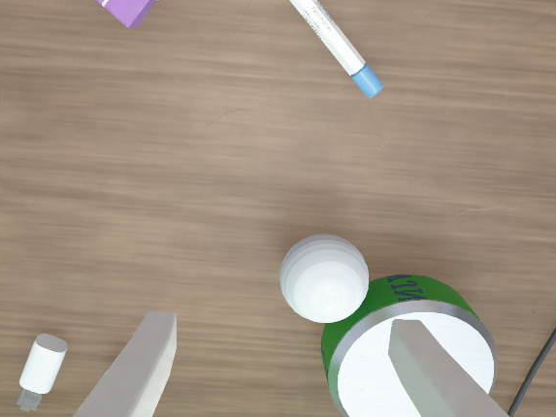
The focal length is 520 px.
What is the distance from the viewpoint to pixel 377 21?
23.7 centimetres

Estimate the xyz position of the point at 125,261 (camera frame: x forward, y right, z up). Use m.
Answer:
(0.269, -0.080, -0.028)

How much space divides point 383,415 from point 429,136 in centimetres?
14.2

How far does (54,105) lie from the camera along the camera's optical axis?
0.240m

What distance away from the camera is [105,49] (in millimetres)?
233

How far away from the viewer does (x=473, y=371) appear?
263 mm

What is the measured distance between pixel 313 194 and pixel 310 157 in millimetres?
19

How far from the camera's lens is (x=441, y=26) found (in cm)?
24.0

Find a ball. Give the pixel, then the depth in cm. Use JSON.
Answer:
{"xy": [324, 278], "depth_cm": 23.4}

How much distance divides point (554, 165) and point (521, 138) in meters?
0.023

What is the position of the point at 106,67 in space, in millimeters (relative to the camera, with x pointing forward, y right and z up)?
(235, -79, 65)

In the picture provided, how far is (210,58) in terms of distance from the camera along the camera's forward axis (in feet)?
0.778

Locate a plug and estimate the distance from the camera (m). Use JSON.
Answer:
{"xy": [41, 369], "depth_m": 0.275}

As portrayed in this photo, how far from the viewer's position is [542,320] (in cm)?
29.7

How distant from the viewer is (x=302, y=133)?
25.2cm

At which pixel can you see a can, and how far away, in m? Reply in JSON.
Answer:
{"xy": [370, 365], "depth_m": 0.258}

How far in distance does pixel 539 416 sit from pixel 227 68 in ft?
0.891
